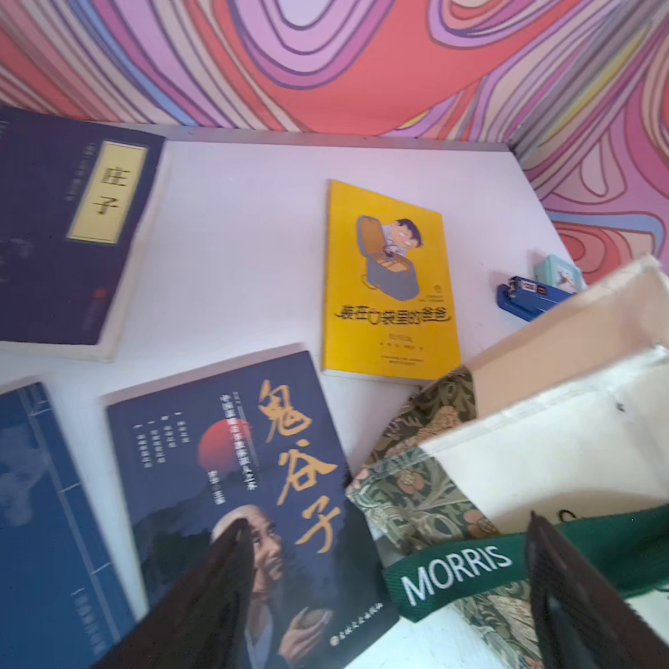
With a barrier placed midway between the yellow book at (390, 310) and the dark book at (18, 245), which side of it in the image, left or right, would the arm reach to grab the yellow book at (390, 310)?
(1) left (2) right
(2) right

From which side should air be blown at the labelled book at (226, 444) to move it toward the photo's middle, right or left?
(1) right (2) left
(2) left

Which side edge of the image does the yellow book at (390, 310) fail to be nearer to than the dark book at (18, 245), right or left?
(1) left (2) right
(1) left

